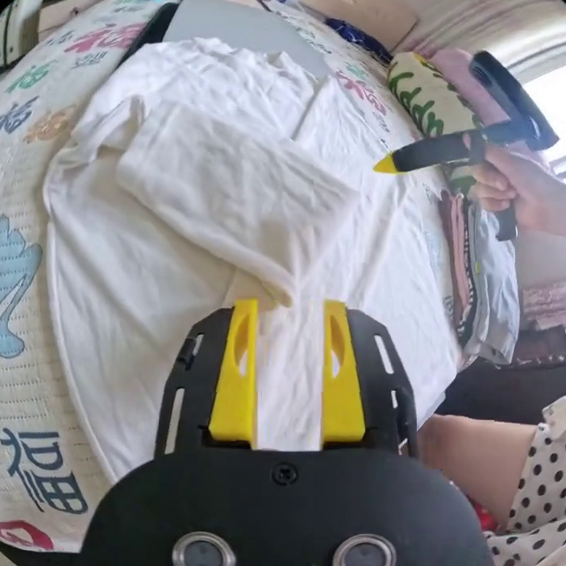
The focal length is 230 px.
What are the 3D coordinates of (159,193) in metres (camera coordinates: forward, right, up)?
(0.241, -0.149, 0.109)

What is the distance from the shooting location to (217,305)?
248mm

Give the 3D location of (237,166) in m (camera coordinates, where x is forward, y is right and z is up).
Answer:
(0.287, -0.063, 0.160)

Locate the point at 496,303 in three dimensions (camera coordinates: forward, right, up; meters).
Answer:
(0.587, 0.760, -0.060)

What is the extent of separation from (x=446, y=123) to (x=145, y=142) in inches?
55.58

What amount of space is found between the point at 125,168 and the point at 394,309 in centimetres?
49.7

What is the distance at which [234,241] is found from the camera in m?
0.266

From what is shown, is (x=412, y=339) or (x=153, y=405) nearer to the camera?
(x=153, y=405)

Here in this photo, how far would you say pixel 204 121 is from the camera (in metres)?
0.287

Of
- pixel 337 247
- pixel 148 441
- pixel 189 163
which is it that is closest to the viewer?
pixel 148 441

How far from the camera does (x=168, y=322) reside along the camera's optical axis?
21.8cm

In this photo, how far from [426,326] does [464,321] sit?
0.284 m

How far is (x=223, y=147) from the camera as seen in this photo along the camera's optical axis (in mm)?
283

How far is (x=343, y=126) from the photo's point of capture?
487mm

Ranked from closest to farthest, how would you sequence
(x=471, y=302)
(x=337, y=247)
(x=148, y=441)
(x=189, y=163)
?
(x=148, y=441) → (x=189, y=163) → (x=337, y=247) → (x=471, y=302)

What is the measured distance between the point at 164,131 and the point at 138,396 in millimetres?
338

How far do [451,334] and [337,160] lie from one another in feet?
1.972

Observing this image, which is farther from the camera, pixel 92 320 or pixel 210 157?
pixel 210 157

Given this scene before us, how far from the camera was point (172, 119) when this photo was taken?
0.877ft

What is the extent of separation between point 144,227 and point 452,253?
2.874ft

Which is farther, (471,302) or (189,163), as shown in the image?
(471,302)

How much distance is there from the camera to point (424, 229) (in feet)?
1.932

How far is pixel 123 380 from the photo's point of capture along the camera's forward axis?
0.183m
